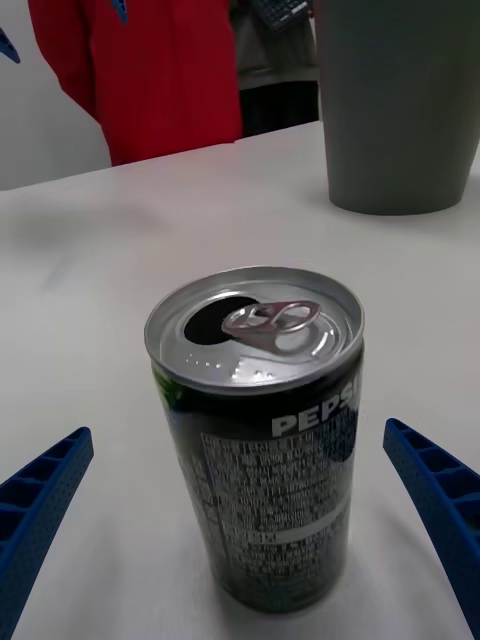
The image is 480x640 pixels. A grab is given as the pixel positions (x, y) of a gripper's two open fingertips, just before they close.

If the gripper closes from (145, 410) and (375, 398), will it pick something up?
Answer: Yes

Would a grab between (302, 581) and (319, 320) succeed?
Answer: Yes

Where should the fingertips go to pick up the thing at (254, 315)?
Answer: [[131, 415], [385, 393]]

